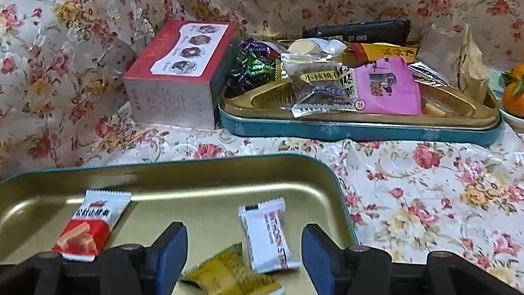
Q: which is deeper the white hawthorn strip packet @ (269, 253) or the red-and-white box
(A) the white hawthorn strip packet
(B) the red-and-white box
A: B
Q: How far should the jaws open to grab the red-and-white box?
(A) 49 mm
(B) 108 mm
(C) 23 mm
A: B
